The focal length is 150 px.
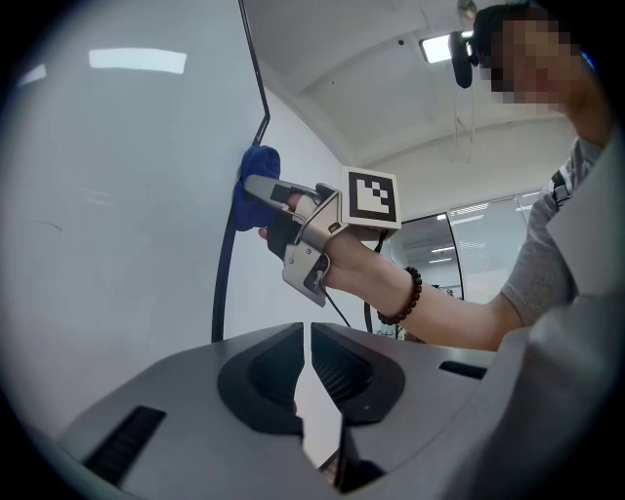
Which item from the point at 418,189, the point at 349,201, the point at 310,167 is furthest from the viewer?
the point at 418,189

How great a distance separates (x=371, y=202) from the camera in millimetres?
135

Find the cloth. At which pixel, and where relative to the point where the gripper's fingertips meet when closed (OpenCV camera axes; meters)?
(256, 166), offset (-0.081, -0.162, 0.059)

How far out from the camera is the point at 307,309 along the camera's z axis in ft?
2.07

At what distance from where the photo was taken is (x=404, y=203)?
193.6 centimetres

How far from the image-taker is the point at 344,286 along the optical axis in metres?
0.16

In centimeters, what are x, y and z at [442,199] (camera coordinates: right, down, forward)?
(181.2, -69.9, 160.2)

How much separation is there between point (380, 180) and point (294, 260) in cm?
12.5

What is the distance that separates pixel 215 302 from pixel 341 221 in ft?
0.51

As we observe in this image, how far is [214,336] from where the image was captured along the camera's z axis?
0.13 meters

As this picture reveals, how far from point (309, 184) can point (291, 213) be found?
74.5cm

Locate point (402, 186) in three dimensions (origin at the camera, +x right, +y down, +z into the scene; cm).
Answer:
(137.5, -97.6, 194.9)

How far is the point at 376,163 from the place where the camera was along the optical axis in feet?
7.09

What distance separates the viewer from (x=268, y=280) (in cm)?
50.4

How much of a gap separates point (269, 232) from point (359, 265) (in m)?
0.13

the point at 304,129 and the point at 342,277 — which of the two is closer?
the point at 342,277

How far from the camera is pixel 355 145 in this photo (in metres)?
1.89

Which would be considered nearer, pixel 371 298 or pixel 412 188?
pixel 371 298
